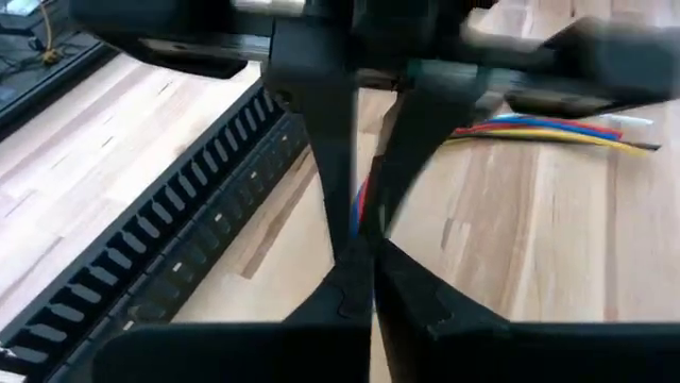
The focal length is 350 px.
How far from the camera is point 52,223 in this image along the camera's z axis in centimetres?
30.6

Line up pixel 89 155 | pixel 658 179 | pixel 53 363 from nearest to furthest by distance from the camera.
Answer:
pixel 53 363, pixel 658 179, pixel 89 155

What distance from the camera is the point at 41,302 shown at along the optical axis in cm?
20.5

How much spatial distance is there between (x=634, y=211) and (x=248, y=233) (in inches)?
11.76

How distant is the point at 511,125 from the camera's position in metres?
0.314

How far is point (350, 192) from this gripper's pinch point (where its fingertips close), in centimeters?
3.5

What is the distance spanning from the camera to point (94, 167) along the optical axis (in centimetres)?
34.9

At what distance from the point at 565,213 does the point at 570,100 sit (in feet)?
0.556

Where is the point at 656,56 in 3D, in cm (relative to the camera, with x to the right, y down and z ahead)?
(10.1, -4.4, 11.0)

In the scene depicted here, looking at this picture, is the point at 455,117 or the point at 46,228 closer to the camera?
the point at 455,117

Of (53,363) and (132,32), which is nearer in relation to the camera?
(132,32)

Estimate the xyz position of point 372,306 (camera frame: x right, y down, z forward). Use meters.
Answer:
(0.005, 0.021, 0.064)

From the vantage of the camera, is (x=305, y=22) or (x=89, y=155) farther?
(x=89, y=155)

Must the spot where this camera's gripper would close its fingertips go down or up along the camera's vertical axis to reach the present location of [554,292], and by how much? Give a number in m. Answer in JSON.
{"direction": "down", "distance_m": 0.046}

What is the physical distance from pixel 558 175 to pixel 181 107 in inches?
15.52

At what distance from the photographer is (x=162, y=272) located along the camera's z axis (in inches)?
8.59

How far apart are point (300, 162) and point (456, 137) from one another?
14.8cm

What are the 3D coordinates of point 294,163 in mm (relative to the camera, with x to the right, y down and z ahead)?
(-45, -29, 324)

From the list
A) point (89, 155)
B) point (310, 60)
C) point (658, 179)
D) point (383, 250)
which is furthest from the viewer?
point (89, 155)

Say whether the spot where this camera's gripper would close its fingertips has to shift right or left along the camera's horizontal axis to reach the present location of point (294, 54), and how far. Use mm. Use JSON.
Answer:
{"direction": "left", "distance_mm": 27}

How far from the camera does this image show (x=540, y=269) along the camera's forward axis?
0.775 feet

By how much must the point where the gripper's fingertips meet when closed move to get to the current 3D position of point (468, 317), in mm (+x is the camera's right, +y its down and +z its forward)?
(11, 2, -51)

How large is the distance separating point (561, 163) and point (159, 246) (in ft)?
1.098

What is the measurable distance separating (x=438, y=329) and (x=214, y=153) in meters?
0.271

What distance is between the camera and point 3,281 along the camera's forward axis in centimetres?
27.2

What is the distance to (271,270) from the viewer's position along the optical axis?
0.257 metres

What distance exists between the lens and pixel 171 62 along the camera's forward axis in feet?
0.469
